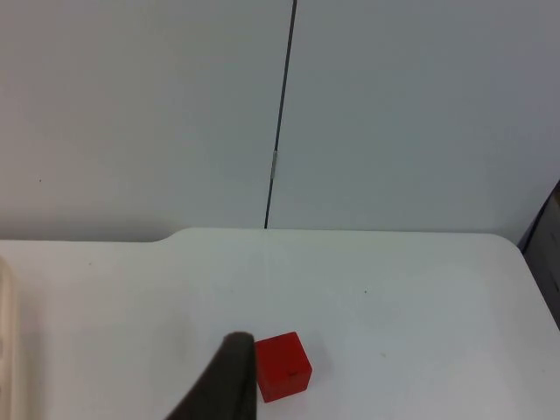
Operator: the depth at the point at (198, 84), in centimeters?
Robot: The point at (198, 84) sits about 58.1 cm away.
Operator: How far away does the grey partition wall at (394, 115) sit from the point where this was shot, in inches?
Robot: I'd say 24.9 in.
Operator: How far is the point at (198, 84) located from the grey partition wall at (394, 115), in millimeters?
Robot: approx 230 mm
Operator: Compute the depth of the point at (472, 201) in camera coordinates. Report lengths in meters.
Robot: 0.761 m, roughly.
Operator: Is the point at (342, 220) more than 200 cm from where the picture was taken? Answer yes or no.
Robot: no
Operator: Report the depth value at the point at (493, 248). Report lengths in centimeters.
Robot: About 79.3 cm from the camera.
